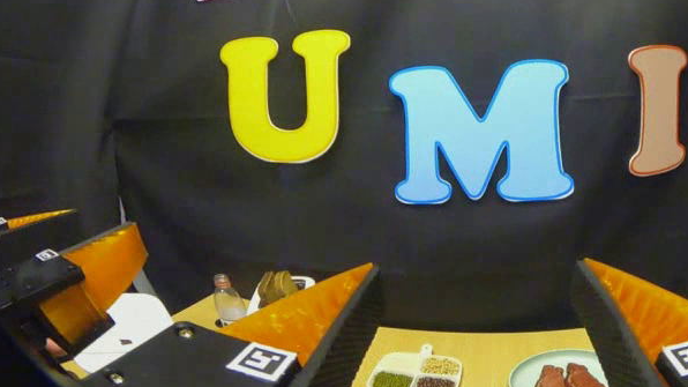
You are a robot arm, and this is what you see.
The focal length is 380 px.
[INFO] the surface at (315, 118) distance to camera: 0.786 m
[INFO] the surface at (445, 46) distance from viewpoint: 0.664 m
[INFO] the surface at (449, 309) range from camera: 0.761 m
